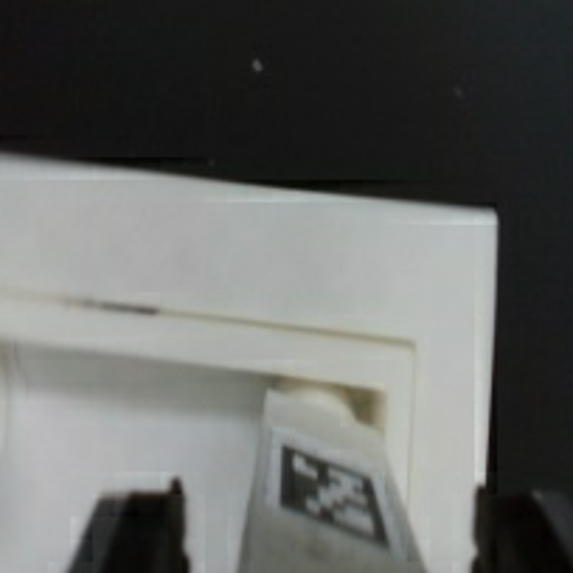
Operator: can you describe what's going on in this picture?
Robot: a wrist or gripper camera is looking down at a white panel with a raised rim, lying on a black surface. a pale piece with a black-and-white square marker on it is near the panel's inside corner. dark, blurry gripper fingertips poke in at the bottom left and bottom right.
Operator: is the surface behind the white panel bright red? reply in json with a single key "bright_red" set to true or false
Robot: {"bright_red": false}
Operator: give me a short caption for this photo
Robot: marked white piece at the corner of a white panel
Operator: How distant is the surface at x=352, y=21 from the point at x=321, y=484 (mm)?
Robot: Approximately 93 mm
